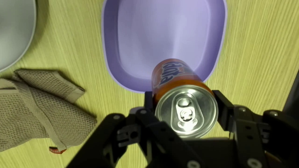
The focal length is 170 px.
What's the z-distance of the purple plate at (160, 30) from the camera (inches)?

approximately 11.0in

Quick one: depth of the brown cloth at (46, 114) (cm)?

approximately 31.6cm

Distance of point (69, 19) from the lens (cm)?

approximately 26.5cm

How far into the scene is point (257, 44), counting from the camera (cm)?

approximately 29.6cm

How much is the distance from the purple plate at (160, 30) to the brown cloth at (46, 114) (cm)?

approximately 25.6cm

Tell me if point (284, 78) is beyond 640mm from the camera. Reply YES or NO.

NO

